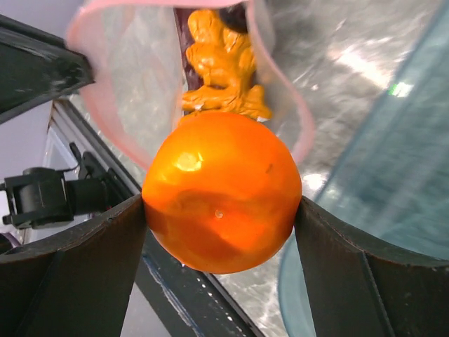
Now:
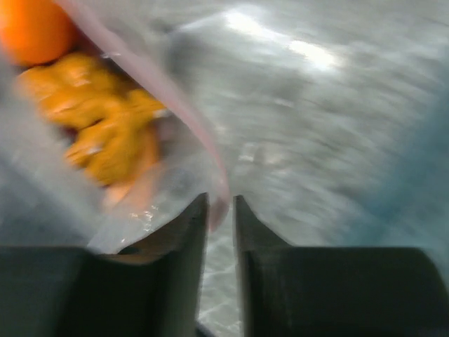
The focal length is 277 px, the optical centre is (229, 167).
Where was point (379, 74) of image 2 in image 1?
[398, 63]
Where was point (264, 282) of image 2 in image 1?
on the gripper
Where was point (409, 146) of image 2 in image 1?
[420, 127]
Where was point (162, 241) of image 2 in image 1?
on the gripper
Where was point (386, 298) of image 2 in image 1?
on the gripper
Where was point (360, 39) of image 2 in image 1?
[384, 34]
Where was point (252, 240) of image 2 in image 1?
on the gripper
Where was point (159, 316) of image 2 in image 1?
on the gripper
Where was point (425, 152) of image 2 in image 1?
[435, 133]
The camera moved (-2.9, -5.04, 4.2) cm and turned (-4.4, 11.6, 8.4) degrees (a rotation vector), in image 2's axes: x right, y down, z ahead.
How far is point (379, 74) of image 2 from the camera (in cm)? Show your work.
In image 1: (398, 63)
Lens distortion: small
Corrected for the turn = (398, 63) rotated by (4.4, -11.6, -8.4) degrees = (316, 30)
Shift in x = 316 − 379 = -63 px
Pixels from centre = 316 − 229 = 87 px
Depth = (focal length × move right − pixels from centre × move ahead) / shift = (277 × (-2.9) − 87 × 4.2) / (-63) = (-803.3 − 365.4) / (-63) = -1168.7 / (-63) = 18.6 cm
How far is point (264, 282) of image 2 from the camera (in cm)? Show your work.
In image 1: it moves with the camera, so can't triangulate
Depth by eye ≈ 3.6 cm
